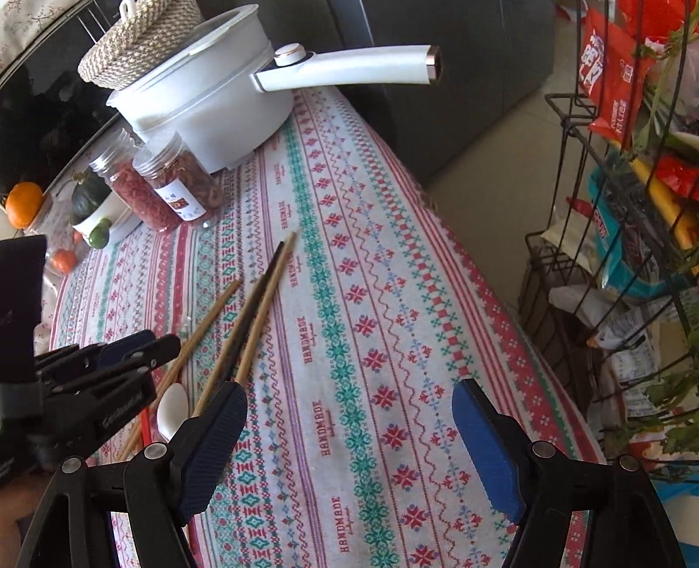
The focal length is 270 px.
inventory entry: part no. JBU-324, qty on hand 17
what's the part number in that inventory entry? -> it's JBU-324
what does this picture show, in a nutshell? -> it shows an open gripper above a table with a patterned cloth, some chopsticks, jars and a white pot, next to a wire rack full of groceries.
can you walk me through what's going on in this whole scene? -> a black gripper with blue pads is held open over a table covered in a patterned cloth, with chopsticks and a white spoon lying on it. further back there's a white pot with a long handle, a woven item on top of it, and a couple of clear jars. on the right, a black wire rack holds packaged goods and some leafy greens.
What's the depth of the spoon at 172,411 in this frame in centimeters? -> 23.8cm from the camera.
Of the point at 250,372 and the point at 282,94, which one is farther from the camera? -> The point at 282,94 lies farther out.
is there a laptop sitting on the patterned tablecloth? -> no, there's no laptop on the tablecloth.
